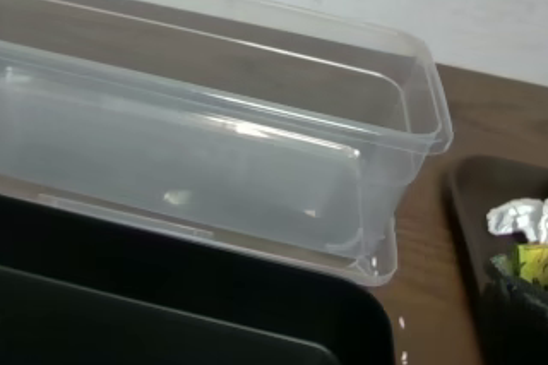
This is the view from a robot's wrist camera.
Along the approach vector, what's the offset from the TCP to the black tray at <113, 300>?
Approximately 14.1 centimeters.
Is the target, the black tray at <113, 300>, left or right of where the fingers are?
Left!
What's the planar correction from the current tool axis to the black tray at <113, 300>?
Left 6.2 centimeters and down 13.9 centimeters.
